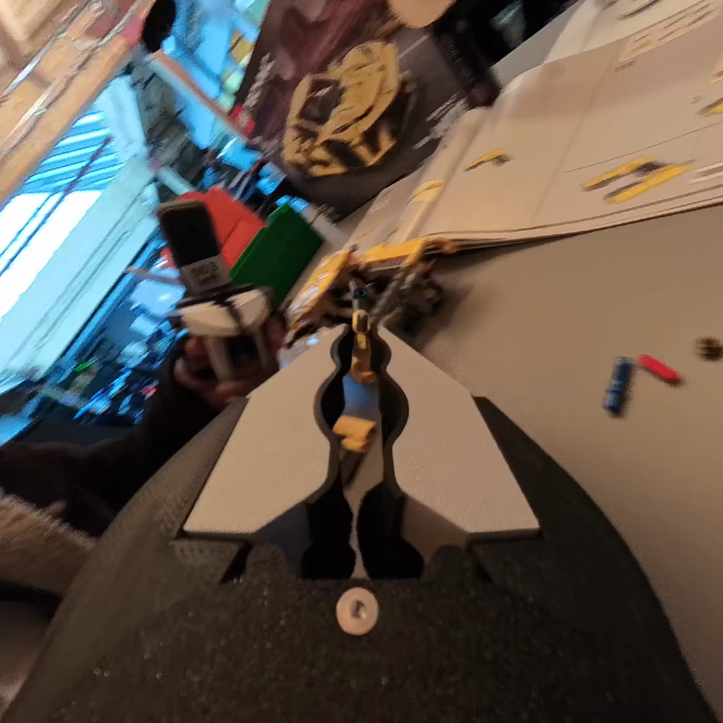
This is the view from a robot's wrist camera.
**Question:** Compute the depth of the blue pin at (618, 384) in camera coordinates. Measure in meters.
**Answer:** 0.143

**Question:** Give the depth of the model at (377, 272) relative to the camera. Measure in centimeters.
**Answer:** 30.5

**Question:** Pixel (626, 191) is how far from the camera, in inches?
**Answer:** 7.8

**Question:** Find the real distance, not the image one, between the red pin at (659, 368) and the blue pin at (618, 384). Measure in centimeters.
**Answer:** 1.4

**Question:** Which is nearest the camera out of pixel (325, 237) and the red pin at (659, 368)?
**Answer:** red pin at (659, 368)

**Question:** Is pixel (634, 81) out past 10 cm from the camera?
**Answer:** Yes.

